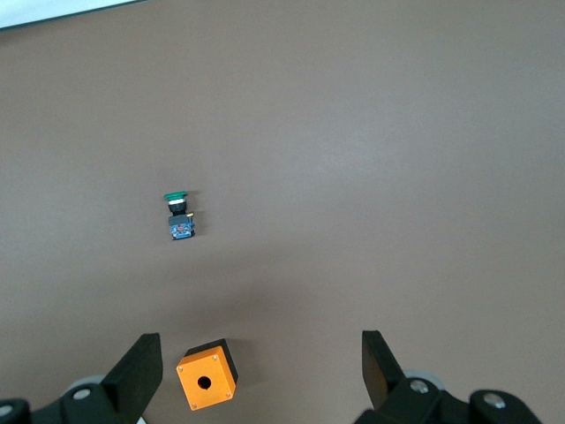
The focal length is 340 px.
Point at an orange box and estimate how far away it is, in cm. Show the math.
Position in the image: (207, 371)
Edges: (198, 346), (217, 403)
Size in the image = √((217 − 198)² + (403 − 346)²) = 60 px
Physical size ≈ 9.6 cm
Distance from the camera = focal length × physical size / size in the image = 340 × 9.6 / 60 = 54.4 cm
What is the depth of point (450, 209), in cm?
58.1
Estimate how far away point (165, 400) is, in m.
0.611
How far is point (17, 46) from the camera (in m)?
0.584
